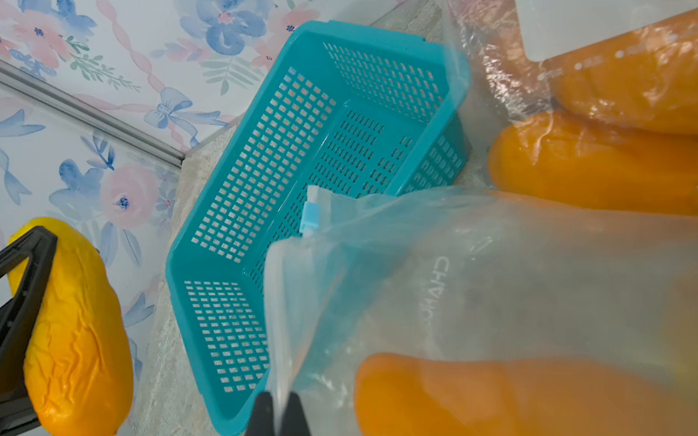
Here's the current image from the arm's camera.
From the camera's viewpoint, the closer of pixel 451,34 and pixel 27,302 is pixel 27,302.
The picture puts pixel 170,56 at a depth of 581 mm.
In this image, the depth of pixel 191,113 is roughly 704 mm.
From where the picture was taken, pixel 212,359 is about 374 mm away.
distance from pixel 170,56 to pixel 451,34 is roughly 502 mm
